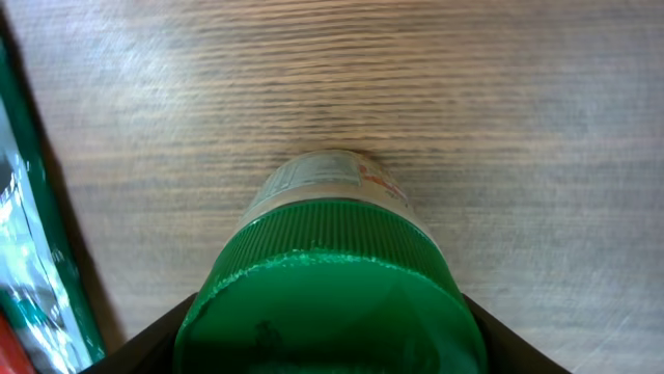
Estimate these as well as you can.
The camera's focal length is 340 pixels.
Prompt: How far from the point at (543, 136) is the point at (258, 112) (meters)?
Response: 0.115 m

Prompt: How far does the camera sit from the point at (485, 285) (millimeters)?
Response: 156 mm

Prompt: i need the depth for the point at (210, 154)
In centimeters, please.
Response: 14.2 cm

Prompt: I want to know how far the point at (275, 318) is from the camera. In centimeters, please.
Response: 6.4 cm

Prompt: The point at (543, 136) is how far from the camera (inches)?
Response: 5.3 in

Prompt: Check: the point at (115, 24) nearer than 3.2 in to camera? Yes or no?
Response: No

